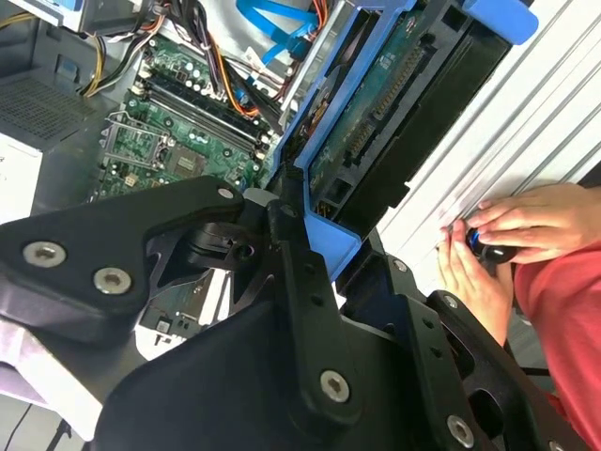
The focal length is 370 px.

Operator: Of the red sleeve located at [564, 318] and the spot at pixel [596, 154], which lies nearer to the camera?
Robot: spot at pixel [596, 154]
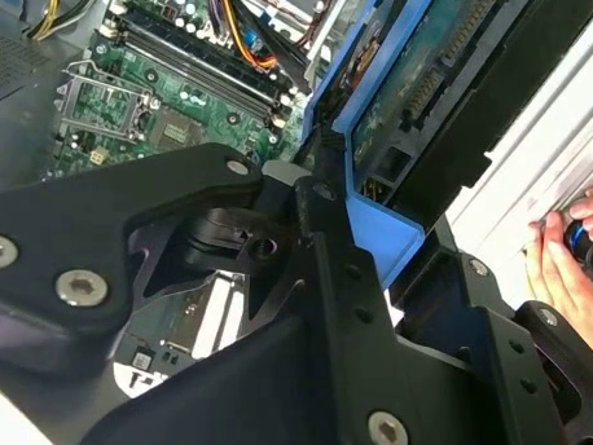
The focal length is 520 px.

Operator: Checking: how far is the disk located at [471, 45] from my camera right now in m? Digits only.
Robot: 0.104
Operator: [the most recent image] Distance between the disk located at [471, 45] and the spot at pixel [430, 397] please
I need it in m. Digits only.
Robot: 0.071
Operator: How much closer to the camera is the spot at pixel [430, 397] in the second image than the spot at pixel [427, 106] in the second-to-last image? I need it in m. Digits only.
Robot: 0.027
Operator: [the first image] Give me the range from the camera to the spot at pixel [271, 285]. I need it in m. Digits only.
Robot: 0.093
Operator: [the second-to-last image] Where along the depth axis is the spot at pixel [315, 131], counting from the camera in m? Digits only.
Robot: 0.167
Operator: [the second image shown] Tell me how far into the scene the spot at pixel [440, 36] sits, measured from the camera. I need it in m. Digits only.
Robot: 0.110
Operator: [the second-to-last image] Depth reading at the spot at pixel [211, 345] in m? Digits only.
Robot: 0.071
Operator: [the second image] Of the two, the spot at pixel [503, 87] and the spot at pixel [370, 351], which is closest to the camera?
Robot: spot at pixel [370, 351]
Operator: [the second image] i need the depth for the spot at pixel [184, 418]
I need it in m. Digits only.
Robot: 0.065
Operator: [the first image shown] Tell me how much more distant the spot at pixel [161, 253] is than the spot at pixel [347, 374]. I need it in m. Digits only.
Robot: 0.027
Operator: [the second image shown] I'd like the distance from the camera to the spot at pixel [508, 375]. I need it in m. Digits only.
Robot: 0.083
